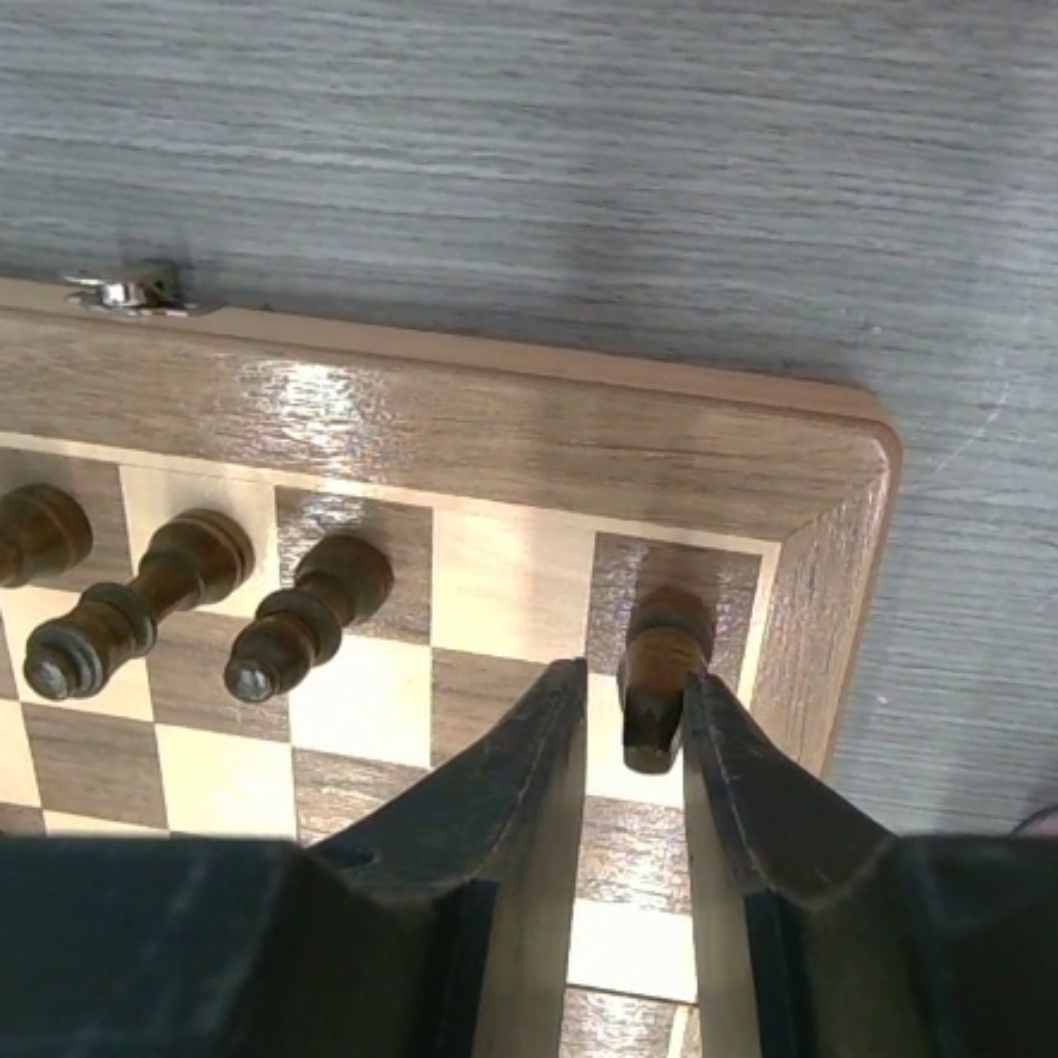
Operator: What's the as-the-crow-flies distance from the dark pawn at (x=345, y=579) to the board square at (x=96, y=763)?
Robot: Approximately 0.089 meters
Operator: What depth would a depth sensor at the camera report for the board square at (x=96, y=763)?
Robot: Approximately 0.207 meters
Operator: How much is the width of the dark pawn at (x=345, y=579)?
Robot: Approximately 0.014 meters
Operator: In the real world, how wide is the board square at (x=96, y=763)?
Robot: Approximately 0.030 meters
